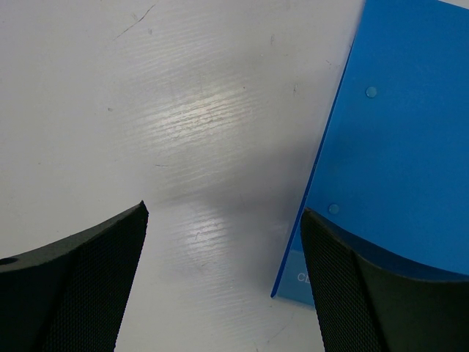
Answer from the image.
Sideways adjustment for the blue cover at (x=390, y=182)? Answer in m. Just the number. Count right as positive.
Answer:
0.121
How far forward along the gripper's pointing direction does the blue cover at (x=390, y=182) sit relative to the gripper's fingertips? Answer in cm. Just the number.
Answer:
5.1
